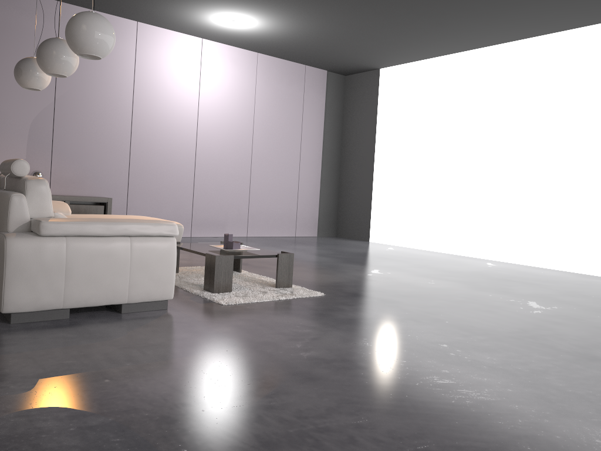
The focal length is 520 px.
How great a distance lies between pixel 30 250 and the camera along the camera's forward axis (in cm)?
266

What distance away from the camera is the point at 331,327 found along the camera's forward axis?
9.77 ft

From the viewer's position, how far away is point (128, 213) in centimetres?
724

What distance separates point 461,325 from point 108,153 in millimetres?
5433

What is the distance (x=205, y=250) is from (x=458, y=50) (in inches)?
212

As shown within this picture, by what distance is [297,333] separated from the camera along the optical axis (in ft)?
9.22

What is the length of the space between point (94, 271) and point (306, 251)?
14.0 feet

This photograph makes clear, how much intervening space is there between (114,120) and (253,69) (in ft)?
8.02

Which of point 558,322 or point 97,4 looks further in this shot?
point 97,4

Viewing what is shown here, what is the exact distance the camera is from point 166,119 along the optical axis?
24.7 ft

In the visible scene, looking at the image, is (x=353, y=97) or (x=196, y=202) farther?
(x=353, y=97)

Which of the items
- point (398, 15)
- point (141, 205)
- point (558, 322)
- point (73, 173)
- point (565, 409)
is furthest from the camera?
point (141, 205)

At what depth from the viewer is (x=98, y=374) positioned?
203 centimetres

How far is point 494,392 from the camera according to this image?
2.09 meters

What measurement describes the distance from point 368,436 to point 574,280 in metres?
4.78

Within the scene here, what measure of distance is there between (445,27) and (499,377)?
17.7ft

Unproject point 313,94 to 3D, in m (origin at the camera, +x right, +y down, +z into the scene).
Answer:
(0.23, -1.87, 9.20)

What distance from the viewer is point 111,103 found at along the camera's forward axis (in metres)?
7.03

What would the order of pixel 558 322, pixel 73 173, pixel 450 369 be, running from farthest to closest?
pixel 73 173, pixel 558 322, pixel 450 369

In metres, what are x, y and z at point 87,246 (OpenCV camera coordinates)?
(-1.16, 0.26, 2.84)

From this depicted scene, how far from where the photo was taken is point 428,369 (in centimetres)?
234

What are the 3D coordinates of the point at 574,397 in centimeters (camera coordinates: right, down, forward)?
(110, 80, 209)

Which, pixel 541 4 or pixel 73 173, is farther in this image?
pixel 73 173
